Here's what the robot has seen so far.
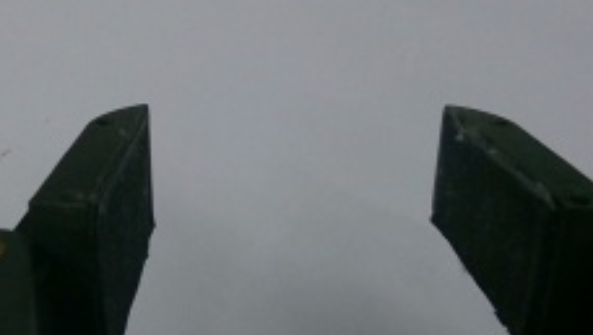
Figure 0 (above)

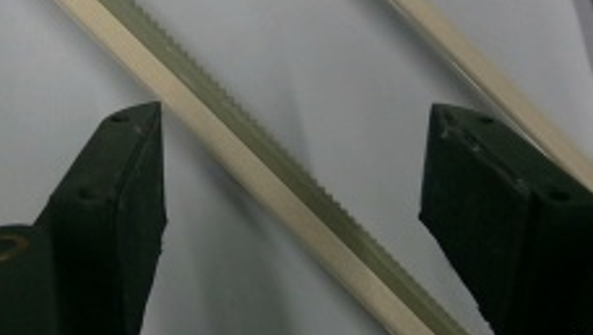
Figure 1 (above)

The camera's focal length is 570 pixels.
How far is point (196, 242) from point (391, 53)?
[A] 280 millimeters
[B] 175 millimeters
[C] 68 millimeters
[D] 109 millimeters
[C]
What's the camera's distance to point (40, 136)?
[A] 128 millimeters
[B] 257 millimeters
[A]
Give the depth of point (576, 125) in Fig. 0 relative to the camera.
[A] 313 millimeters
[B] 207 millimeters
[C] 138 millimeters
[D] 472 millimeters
[B]
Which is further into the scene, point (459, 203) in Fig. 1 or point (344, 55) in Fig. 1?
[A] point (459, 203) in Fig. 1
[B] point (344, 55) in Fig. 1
[B]
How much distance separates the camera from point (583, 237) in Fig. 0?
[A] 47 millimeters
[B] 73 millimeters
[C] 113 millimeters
[B]
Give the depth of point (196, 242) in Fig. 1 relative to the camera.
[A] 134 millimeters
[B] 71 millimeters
[A]
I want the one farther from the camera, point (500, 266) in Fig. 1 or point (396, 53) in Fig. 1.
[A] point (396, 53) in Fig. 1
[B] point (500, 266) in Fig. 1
[A]
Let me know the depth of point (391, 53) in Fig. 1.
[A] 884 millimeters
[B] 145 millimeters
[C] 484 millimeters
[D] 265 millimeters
[B]
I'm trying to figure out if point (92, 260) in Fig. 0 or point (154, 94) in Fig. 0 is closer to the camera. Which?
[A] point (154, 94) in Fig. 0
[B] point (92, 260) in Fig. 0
[B]
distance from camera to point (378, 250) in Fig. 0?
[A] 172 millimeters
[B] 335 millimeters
[A]
